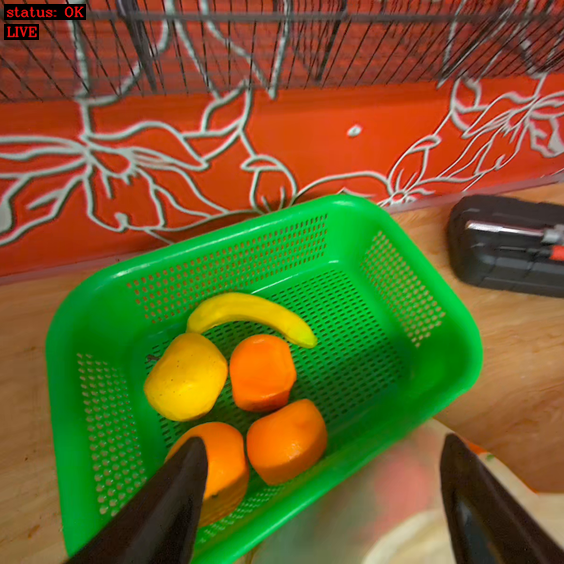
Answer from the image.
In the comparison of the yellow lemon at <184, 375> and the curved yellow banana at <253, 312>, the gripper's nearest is the yellow lemon.
